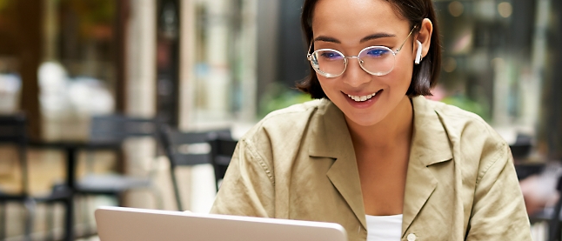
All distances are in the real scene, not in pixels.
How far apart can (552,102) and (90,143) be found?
6043 millimetres

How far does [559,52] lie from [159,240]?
8.28 metres

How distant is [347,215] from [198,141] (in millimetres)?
2495

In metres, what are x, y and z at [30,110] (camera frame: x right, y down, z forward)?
(-1.79, -0.07, 5.34)

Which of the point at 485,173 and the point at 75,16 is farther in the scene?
the point at 75,16

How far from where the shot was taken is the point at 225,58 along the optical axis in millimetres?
9947

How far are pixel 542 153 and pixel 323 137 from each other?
7.64m

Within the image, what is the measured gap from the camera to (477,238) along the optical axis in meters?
1.41

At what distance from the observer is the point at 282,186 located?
150 cm

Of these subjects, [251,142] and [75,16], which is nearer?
[251,142]

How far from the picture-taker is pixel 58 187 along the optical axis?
4.61 m

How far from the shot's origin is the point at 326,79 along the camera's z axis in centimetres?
137

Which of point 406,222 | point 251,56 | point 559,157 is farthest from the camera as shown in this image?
point 251,56

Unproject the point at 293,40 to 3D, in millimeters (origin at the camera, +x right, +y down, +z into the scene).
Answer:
(180, -1142, 10674)

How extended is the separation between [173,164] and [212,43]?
19.6 ft

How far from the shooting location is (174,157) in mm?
3589

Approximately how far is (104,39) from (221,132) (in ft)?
8.81

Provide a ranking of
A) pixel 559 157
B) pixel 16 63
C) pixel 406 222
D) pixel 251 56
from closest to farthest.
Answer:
pixel 406 222 < pixel 16 63 < pixel 559 157 < pixel 251 56

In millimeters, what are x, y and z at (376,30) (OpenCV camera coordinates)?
(168, -158, 1323)

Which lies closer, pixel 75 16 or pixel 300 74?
pixel 75 16

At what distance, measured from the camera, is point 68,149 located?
425cm

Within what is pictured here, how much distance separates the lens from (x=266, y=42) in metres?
10.7

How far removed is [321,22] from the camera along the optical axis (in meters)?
1.36
